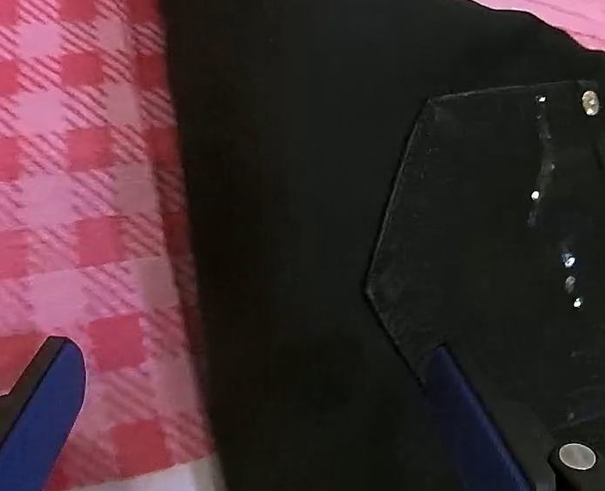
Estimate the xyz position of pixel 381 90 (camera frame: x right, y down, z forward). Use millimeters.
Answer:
(23, -45, 151)

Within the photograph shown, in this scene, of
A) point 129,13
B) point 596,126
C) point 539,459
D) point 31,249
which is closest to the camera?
point 539,459

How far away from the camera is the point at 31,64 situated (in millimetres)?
129

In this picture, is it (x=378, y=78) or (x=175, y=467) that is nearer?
(x=175, y=467)

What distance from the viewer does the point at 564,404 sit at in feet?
0.551

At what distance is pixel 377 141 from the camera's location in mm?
148

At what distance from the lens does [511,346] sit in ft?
0.529

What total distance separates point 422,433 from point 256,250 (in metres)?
0.064

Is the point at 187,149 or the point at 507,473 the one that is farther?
the point at 187,149

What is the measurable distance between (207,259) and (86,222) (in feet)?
0.103

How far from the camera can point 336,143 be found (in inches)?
5.57

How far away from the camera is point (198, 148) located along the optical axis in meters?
0.133

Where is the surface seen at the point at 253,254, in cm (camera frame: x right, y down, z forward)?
(-1.1, 0.2, 12.8)

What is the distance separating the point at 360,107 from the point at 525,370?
0.099m

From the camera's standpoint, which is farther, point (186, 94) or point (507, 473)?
point (186, 94)

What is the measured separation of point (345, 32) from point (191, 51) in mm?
44

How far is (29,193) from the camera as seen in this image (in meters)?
0.120

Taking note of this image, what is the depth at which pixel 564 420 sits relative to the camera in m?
0.166

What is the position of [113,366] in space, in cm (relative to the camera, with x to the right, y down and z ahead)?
(-4.3, 2.9, 11.8)

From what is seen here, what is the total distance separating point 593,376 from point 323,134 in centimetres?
13.5

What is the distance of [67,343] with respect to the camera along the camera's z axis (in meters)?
0.101

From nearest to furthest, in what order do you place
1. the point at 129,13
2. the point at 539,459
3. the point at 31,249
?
the point at 539,459 < the point at 31,249 < the point at 129,13

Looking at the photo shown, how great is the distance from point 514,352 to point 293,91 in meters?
0.106
